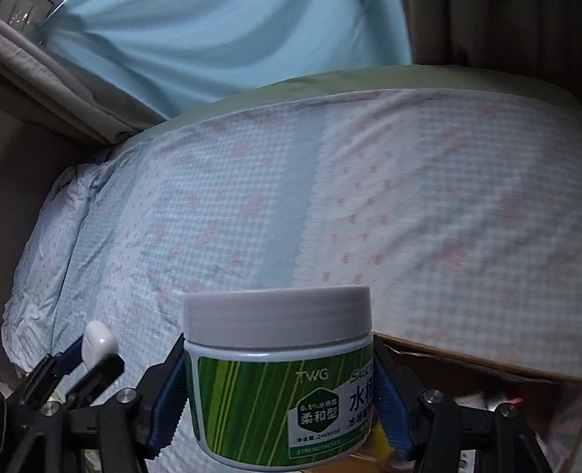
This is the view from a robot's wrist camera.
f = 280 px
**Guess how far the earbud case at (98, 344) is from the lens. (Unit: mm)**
Looks like 155 millimetres.

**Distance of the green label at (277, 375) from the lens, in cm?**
6.2 centimetres, roughly.

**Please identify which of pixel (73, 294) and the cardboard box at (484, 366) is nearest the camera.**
The cardboard box at (484, 366) is nearer.

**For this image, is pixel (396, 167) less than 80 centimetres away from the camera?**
yes

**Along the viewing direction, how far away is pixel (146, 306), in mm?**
Its depth is about 552 millimetres.

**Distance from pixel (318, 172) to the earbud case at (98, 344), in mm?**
Around 422 millimetres.

